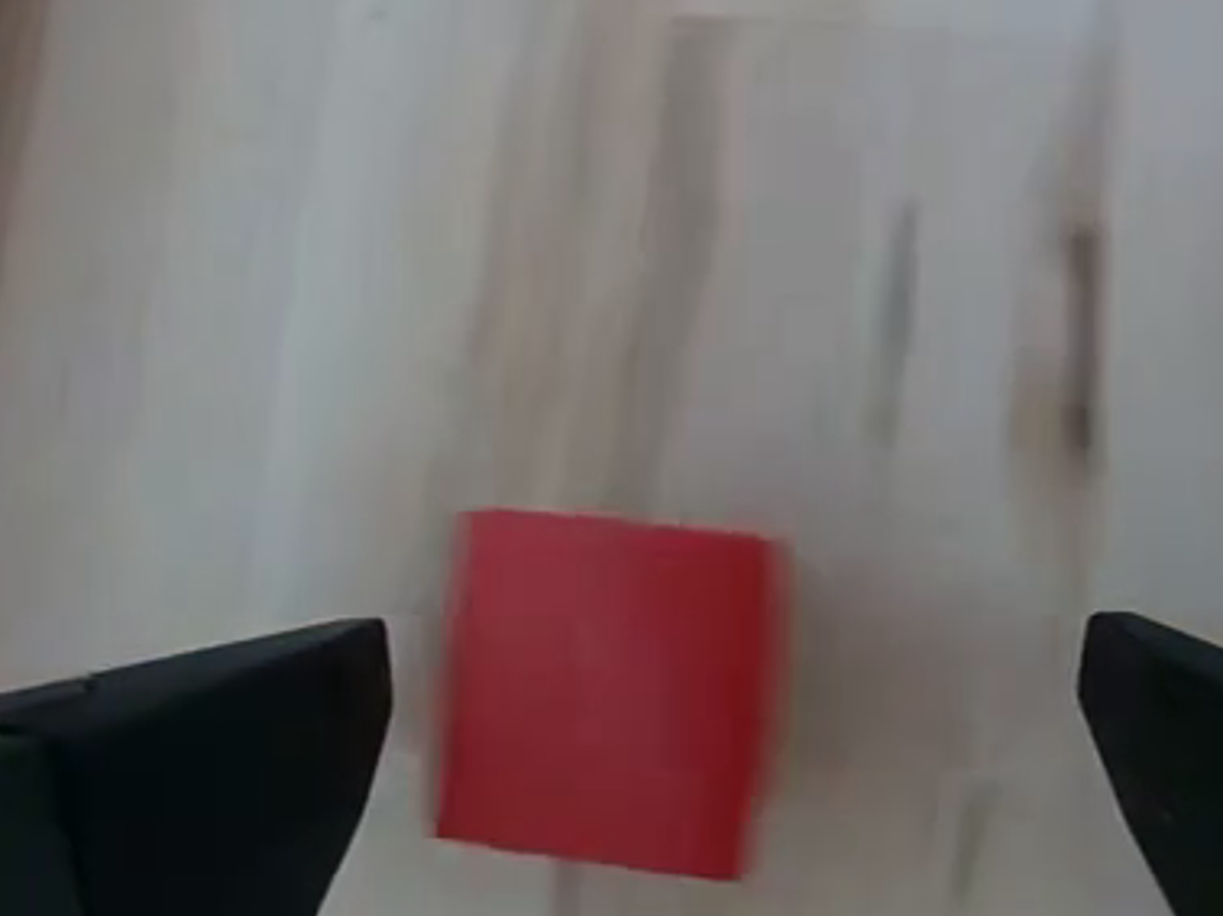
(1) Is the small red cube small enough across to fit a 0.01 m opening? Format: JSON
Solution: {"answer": false}
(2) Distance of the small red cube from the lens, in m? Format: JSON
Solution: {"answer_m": 0.091}
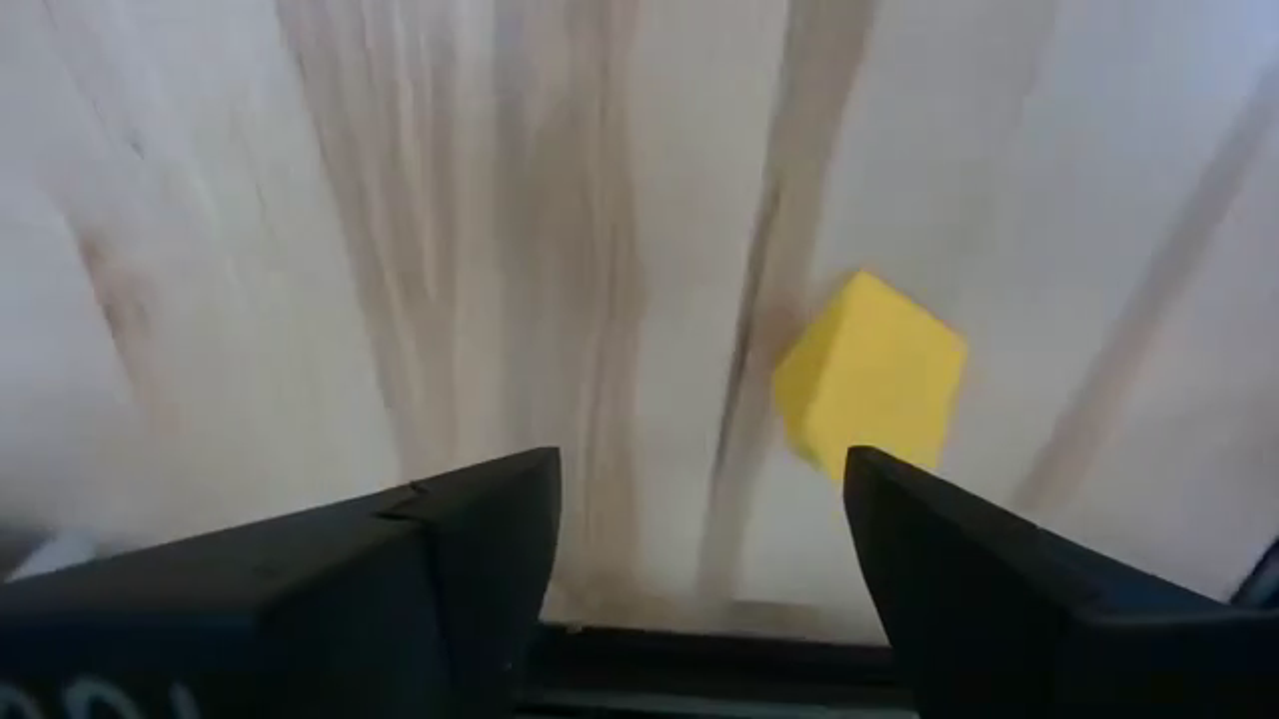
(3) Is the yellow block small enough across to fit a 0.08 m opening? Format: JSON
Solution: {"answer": true}
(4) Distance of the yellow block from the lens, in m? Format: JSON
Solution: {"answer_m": 0.130}
